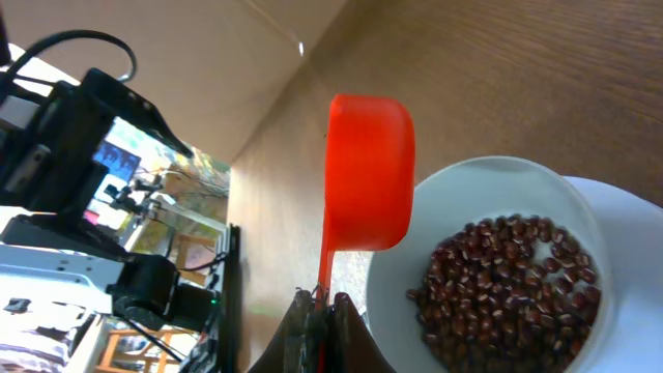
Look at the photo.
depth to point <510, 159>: 16 cm
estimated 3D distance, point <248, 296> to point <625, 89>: 50 cm
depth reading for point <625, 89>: 22 cm
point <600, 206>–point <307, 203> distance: 38 cm
